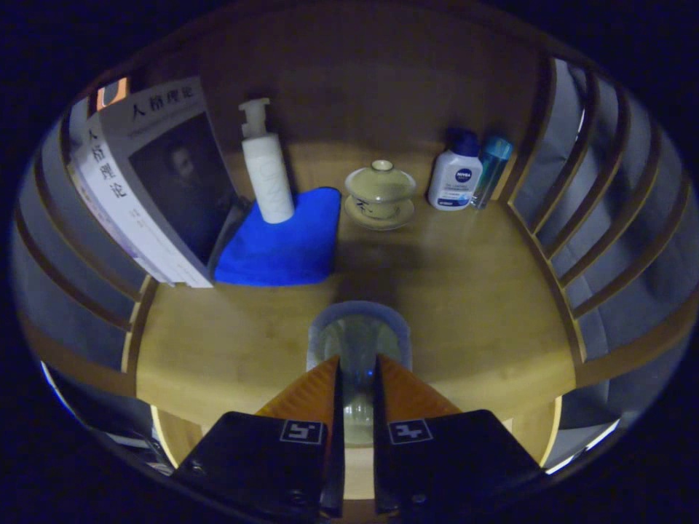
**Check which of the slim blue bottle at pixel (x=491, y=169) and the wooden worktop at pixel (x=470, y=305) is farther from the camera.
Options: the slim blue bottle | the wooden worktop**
the slim blue bottle

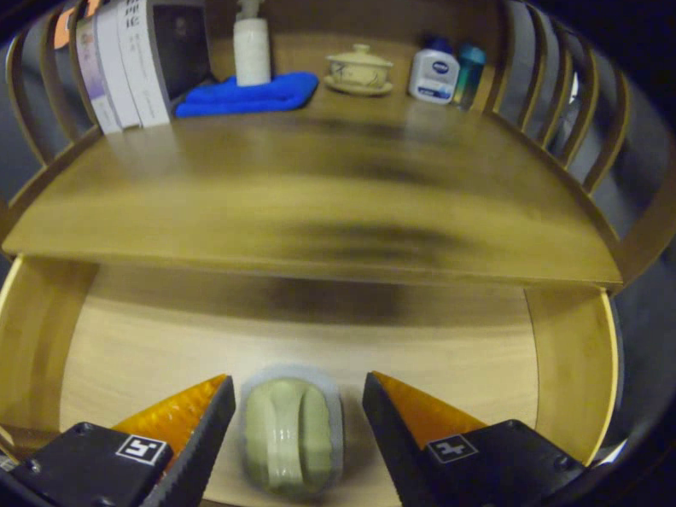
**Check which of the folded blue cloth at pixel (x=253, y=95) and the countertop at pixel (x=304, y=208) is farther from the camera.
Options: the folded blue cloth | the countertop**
the folded blue cloth

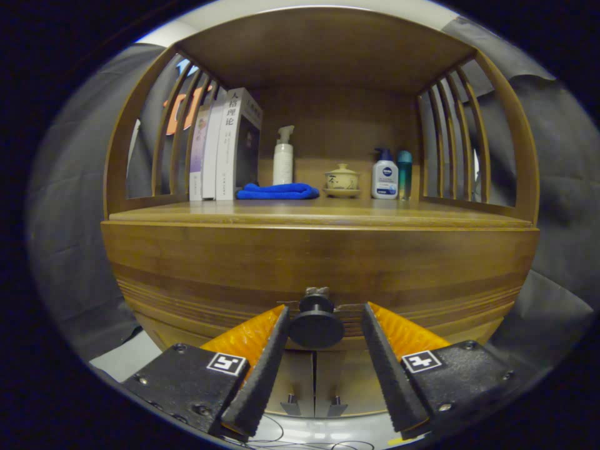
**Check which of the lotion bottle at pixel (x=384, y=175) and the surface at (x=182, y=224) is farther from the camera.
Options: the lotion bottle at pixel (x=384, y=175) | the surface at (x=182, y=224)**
the lotion bottle at pixel (x=384, y=175)

